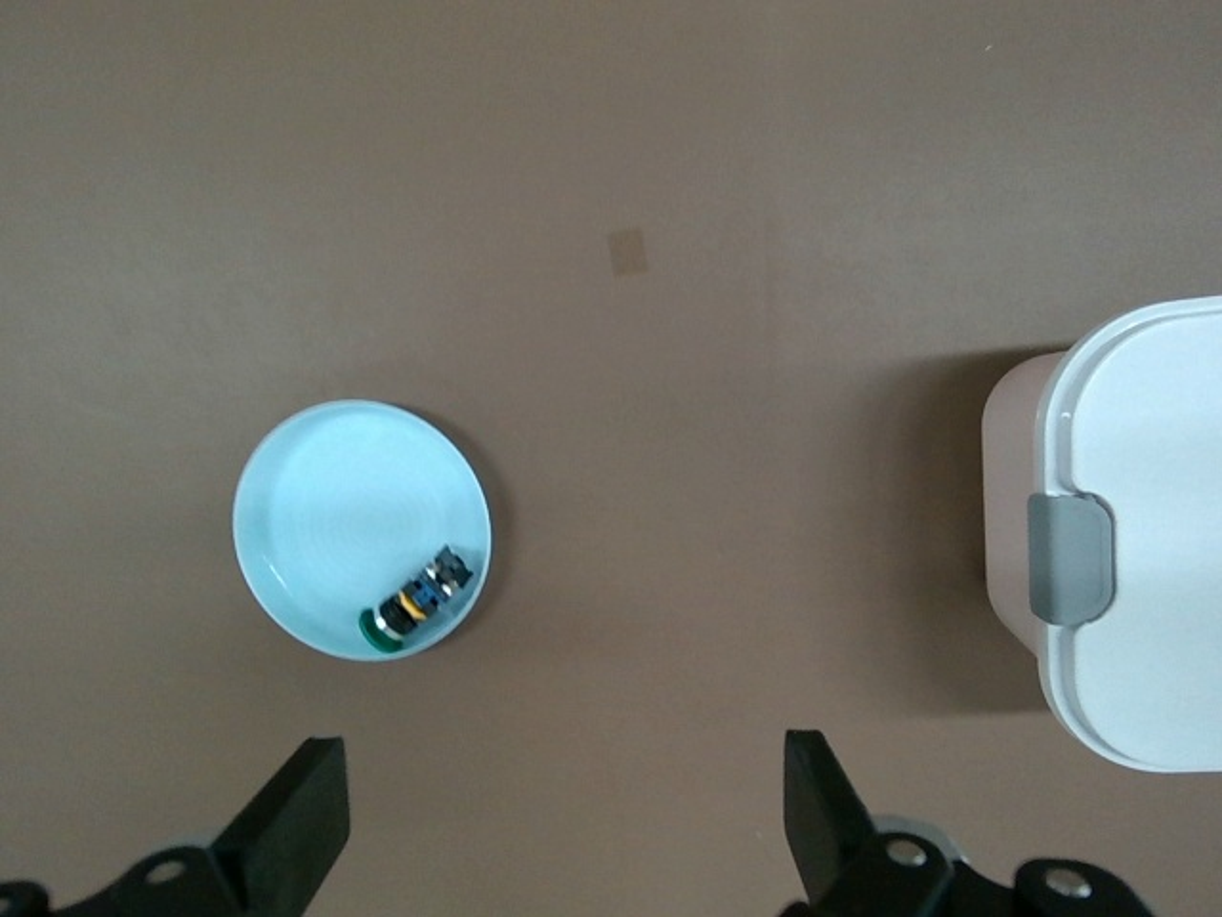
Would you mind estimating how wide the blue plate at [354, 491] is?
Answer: 18.3 cm.
